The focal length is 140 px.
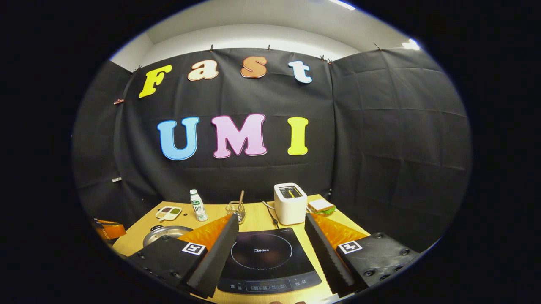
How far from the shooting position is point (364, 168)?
822mm

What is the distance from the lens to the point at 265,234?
0.437 meters

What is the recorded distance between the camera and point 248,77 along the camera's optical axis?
2.889 ft

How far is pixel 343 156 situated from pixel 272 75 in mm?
946

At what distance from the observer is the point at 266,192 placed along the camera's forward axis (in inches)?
39.02

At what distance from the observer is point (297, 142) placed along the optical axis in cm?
100.4

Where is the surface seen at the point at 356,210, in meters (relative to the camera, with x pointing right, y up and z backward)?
(0.681, -0.500, -0.836)

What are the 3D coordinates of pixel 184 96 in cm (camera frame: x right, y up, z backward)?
(-64.5, 50.7, -77.0)

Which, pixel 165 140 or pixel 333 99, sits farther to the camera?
pixel 333 99

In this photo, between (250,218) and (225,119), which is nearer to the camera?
(250,218)

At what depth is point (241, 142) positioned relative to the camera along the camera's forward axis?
0.915 meters

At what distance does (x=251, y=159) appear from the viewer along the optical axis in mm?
944

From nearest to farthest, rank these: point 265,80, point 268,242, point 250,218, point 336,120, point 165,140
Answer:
point 268,242
point 250,218
point 165,140
point 265,80
point 336,120

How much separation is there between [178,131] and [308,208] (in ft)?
3.362

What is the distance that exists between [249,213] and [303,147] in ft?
2.154

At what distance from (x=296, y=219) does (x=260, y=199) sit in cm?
48.4

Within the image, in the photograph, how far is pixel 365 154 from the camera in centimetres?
81.5

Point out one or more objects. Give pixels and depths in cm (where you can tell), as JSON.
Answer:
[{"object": "cooktop", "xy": [266, 257], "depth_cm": 30.9}, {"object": "pot", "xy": [162, 232]}]
